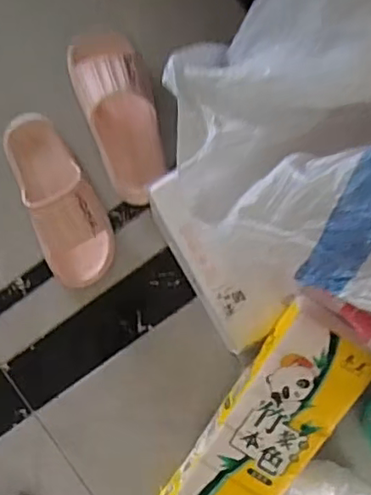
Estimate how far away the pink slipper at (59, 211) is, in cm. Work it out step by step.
Opposite edges: (26, 113), (94, 283)
Real span across the line of sight ~ 27.0 cm
Apparent span = sqrt((94 - 26)**2 + (283 - 113)**2) = 183 px
Focal length ~ 610 px
Distance = focal length * real span / apparent span = 610 * 27.0 / 183 = 90.0 cm
